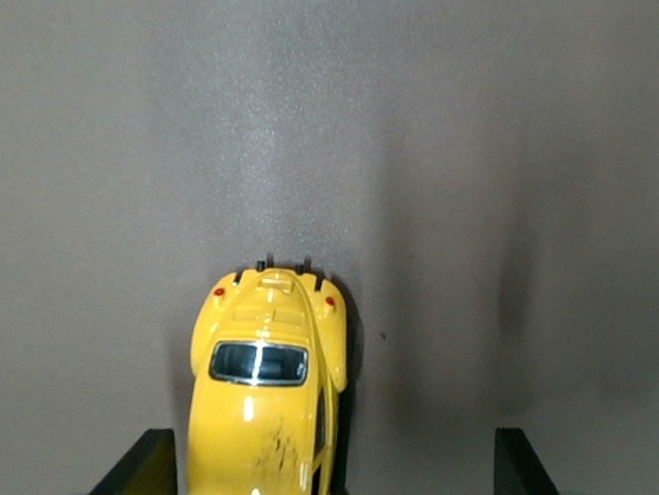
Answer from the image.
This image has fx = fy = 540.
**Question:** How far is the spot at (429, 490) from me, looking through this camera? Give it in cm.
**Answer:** 16.8 cm

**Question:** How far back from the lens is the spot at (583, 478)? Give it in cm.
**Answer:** 16.1 cm

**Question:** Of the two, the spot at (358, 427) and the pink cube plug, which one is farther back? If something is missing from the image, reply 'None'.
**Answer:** None

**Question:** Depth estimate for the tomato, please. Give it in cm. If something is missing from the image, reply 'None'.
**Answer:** None

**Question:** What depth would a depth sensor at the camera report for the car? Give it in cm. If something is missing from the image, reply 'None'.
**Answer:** 13.3 cm

